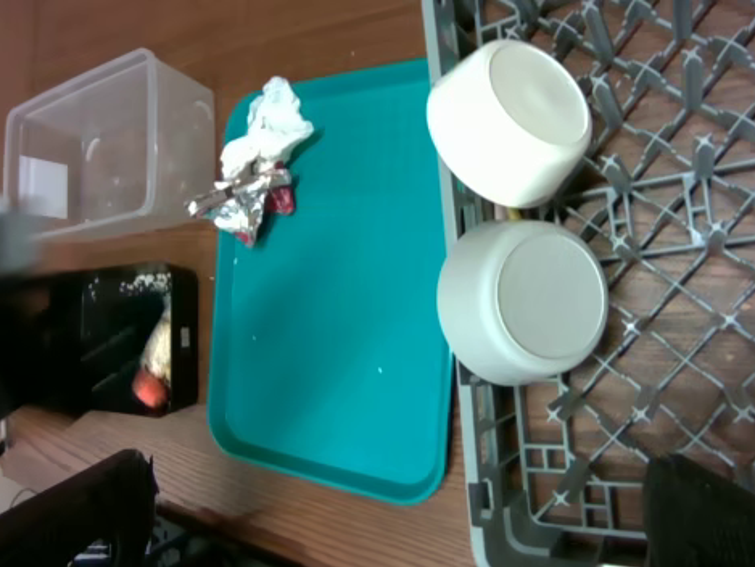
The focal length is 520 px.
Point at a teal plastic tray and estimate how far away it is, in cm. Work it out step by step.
Location: (329, 368)
Edge pixels: (325, 481), (345, 74)
Size in the image = sqrt((345 - 325)**2 + (481 - 74)**2) = 407 px
Actual size ~ 41.3 cm
Depth = focal length * actual size / size in the image = 520 * 41.3 / 407 = 52.8 cm
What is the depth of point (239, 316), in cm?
60.4
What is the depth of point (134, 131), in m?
0.723
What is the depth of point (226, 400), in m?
0.608
